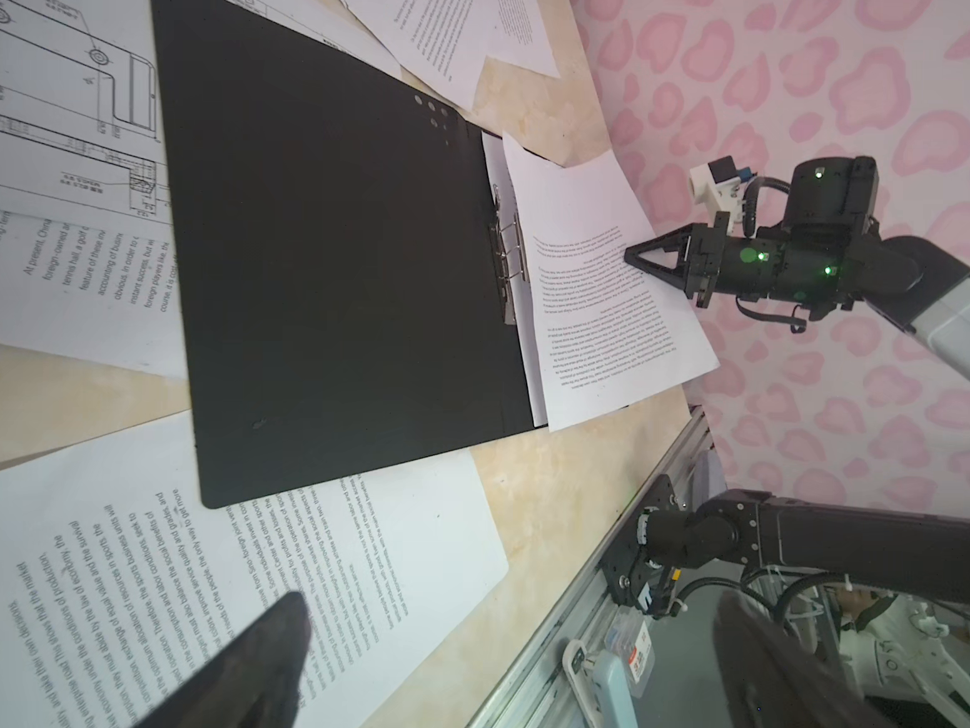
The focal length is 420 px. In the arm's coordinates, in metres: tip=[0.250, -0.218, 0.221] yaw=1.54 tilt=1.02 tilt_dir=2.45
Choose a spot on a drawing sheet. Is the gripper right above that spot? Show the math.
Drawing sheet: at (45, 285)
Where the gripper would land: (239, 550)
Gap right in the image ~ -0.100 m
Gap up in the image ~ 0.119 m
Image right, in the arm's axes = (cos(yaw), sin(yaw)) = (cos(1.54), sin(1.54)) = (0.031, 1.000)
Image up, in the arm's axes = (-sin(yaw), cos(yaw)) = (-1.000, 0.031)
Move = gap right * image right + gap up * image up = -0.100 * (0.031, 1.000) + 0.119 * (-1.000, 0.031) = (-0.122, -0.096) m
Goal = tip + move = (0.250, -0.218) + (-0.122, -0.096) = (0.128, -0.314) m
Length of the move = sqrt((-0.122)**2 + (-0.096)**2) = 0.155 m
Lined up (within 0.02 m)? 0.155 >= 0.02, so no
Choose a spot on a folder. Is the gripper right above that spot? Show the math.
Folder: at (354, 355)
Where the gripper would land: (239, 550)
Gap right in the image ~ 0.053 m
Gap up in the image ~ 0.120 m
Image right, in the arm's axes = (cos(yaw), sin(yaw)) = (cos(1.54), sin(1.54)) = (0.031, 1.000)
Image up, in the arm's axes = (-sin(yaw), cos(yaw)) = (-1.000, 0.031)
Move = gap right * image right + gap up * image up = 0.053 * (0.031, 1.000) + 0.120 * (-1.000, 0.031) = (-0.118, 0.057) m
Goal = tip + move = (0.250, -0.218) + (-0.118, 0.057) = (0.132, -0.161) m
Length of the move = sqrt((-0.118)**2 + 0.057**2) = 0.131 m
Lined up (within 0.02 m)? 0.131 >= 0.02, so no
